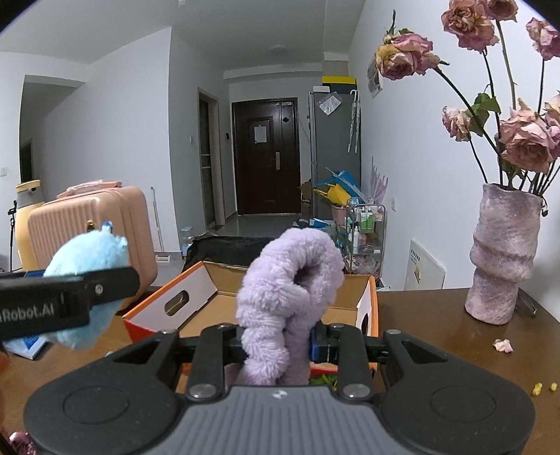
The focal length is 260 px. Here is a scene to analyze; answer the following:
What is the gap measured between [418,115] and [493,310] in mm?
1149

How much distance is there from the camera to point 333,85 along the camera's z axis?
2.674m

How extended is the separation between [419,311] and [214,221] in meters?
3.857

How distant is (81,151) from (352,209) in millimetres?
3255

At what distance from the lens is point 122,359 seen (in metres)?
0.064

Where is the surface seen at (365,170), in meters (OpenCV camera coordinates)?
(0.874, -0.599, 2.558)

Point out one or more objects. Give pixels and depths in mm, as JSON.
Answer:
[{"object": "brown table", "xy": [438, 333], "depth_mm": 345}, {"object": "lilac fuzzy headband", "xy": [287, 291], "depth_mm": 95}, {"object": "open cardboard box", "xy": [224, 298], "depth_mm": 499}, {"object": "dried-rose vase", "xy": [501, 259], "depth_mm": 305}]

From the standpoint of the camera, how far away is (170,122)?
2.443m

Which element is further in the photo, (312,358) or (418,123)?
(418,123)

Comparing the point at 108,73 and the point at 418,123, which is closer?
the point at 418,123

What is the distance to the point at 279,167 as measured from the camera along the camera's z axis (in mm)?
4653

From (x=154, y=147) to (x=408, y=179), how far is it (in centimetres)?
241.3

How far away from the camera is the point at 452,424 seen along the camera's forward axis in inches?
1.32

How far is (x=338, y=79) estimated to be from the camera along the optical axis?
2683mm

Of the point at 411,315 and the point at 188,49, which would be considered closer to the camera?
the point at 411,315

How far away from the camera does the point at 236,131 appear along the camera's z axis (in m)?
4.536

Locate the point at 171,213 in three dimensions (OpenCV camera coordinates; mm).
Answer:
(-1175, -173, 2660)

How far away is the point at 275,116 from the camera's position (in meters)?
4.412
